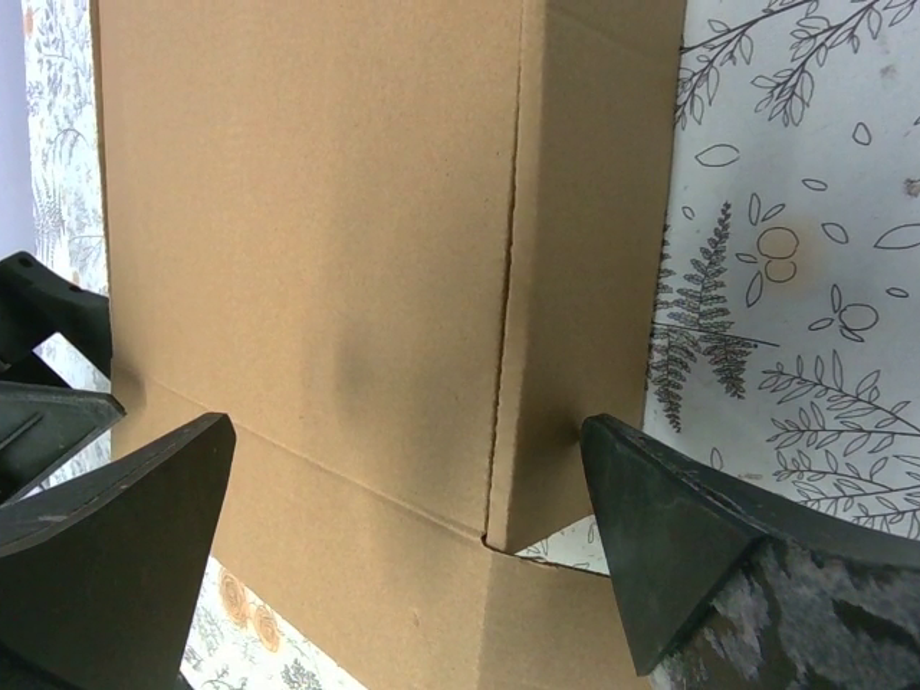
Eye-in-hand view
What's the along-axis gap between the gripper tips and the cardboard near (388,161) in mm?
roughly 56 mm
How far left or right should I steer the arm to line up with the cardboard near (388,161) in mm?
left by 5 mm
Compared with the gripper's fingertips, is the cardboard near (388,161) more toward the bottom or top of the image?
top
